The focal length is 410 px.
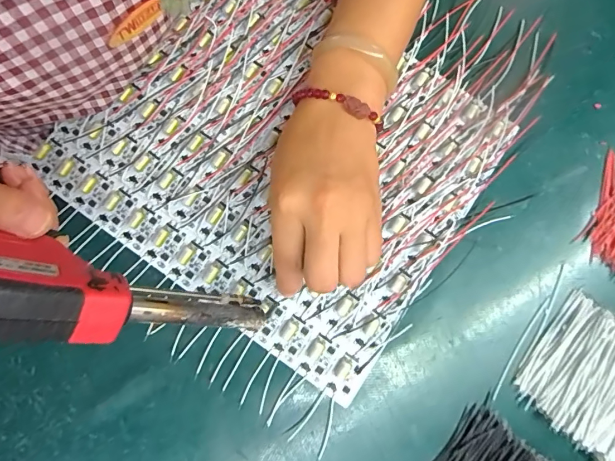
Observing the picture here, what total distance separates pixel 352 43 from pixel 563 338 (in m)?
0.254

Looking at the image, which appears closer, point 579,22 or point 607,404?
point 607,404

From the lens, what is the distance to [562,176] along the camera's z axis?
0.323 metres

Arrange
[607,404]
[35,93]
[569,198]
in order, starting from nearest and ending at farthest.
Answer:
[35,93] → [607,404] → [569,198]

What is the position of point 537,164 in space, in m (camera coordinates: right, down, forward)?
(0.177, -0.053, 0.323)

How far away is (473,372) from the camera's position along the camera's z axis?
308 mm

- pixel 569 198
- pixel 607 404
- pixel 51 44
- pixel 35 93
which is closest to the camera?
pixel 51 44

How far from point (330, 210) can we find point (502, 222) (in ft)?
0.519

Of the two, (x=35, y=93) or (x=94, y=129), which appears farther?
(x=94, y=129)

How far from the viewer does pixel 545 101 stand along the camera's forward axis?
12.77 inches

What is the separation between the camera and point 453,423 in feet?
0.996

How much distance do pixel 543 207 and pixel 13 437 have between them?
1.346 ft

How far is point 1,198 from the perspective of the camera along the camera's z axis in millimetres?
196

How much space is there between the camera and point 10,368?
28.9 centimetres

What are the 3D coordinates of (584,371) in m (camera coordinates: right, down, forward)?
(0.186, 0.093, 0.300)

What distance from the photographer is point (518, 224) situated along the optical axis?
318 millimetres

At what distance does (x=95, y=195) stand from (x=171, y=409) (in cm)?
16.2

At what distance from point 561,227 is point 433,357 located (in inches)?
5.41

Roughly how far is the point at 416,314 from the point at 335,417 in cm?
9.0

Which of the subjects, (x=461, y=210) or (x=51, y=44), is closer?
(x=51, y=44)

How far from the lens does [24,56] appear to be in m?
0.205

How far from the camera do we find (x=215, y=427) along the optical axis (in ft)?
0.970

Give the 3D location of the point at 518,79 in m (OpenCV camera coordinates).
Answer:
(0.167, -0.121, 0.324)
